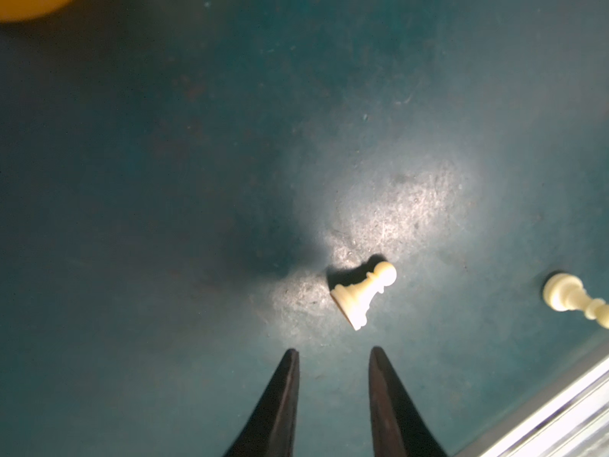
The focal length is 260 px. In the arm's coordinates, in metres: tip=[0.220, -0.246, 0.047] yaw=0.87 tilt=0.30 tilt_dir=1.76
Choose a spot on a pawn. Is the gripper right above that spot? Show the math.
Pawn: at (365, 294)
Where the gripper would land: (320, 312)
Gap right in the picture ≈ 0.021 m
Gap up in the picture ≈ 0.011 m
Picture right, in the arm's axes = (cos(yaw), sin(yaw)) = (cos(0.87), sin(0.87)) = (0.645, 0.764)
Picture up, in the arm's axes = (-sin(yaw), cos(yaw)) = (-0.764, 0.645)
Move = gap right * picture right + gap up * picture up = 0.021 * (0.645, 0.764) + 0.011 * (-0.764, 0.645) = (0.005, 0.023) m
New position = tip + move = (0.220, -0.246) + (0.005, 0.023) = (0.225, -0.223) m
Distance to move = sqrt(0.005^2 + 0.023^2) = 0.024 m
Lined up (within 0.02 m)? 0.024 >= 0.02, so no
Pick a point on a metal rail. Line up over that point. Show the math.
Metal rail: at (604, 377)
Where the gripper would land: (320, 312)
Gap right in the picture ≈ 0.202 m
Gap up in the picture ≈ -0.073 m
Picture right, in the arm's axes = (cos(yaw), sin(yaw)) = (cos(0.87), sin(0.87)) = (0.645, 0.764)
Picture up, in the arm's axes = (-sin(yaw), cos(yaw)) = (-0.764, 0.645)
Move = gap right * picture right + gap up * picture up = 0.202 * (0.645, 0.764) + (-0.073) * (-0.764, 0.645) = (0.186, 0.107) m
New position = tip + move = (0.220, -0.246) + (0.186, 0.107) = (0.406, -0.139) m
Distance to move = sqrt(0.186^2 + 0.107^2) = 0.215 m
Lined up already (within 0.02 m)? 0.215 >= 0.02, so no
